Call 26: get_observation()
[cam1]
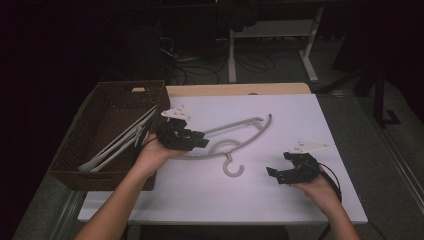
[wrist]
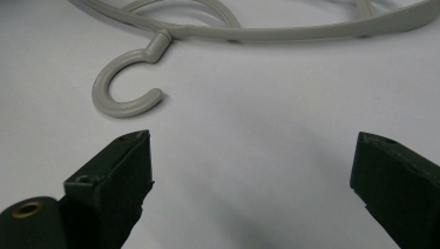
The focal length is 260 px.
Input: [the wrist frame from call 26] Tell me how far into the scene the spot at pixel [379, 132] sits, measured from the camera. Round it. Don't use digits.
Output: fifteen centimetres
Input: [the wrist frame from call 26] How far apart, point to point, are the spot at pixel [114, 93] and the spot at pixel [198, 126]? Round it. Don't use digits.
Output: eight centimetres
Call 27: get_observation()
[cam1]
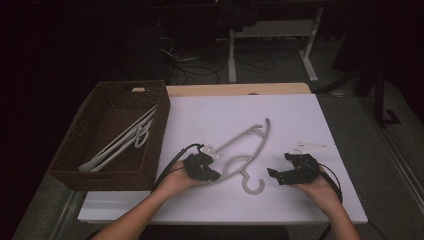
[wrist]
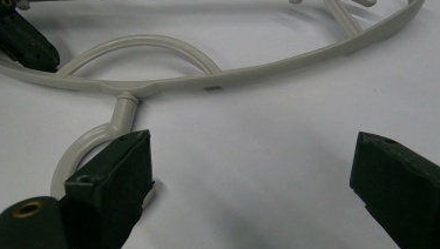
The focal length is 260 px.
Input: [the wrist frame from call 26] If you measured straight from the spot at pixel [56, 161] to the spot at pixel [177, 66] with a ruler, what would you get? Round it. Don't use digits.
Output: eleven centimetres
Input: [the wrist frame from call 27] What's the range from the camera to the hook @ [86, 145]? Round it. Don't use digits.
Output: sixteen centimetres
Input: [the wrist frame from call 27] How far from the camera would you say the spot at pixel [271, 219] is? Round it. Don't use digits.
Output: thirteen centimetres
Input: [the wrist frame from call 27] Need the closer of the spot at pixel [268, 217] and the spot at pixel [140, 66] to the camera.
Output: the spot at pixel [268, 217]
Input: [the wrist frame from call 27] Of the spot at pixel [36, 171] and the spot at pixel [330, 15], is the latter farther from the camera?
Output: yes
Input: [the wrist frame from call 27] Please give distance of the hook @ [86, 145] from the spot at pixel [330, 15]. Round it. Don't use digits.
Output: twenty-one centimetres
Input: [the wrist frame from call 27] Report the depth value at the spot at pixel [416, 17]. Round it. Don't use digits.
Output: twenty centimetres
